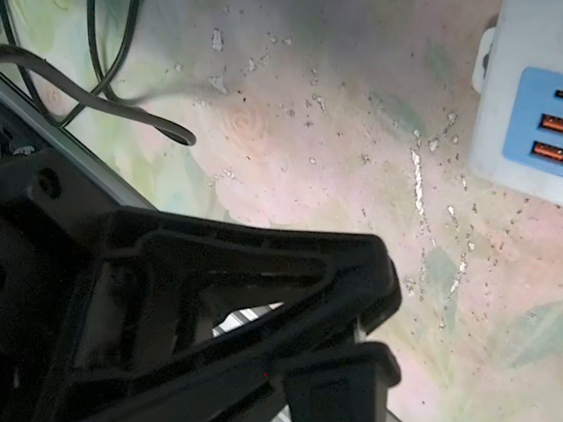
Between the surface at x=408, y=225 and the surface at x=15, y=252, the nearer to the camera turns out to be the surface at x=15, y=252.
Of the surface at x=487, y=119 and the surface at x=143, y=12, the one farther from the camera is the surface at x=143, y=12.
The surface at x=487, y=119 lies at a distance from the surface at x=81, y=237 of about 6 inches.
The surface at x=95, y=9 appears at a camera distance of 14 inches.
The distance between the lens and the surface at x=198, y=82 is 13 inches.
Looking through the camera, the surface at x=81, y=237 is about 5 inches away.
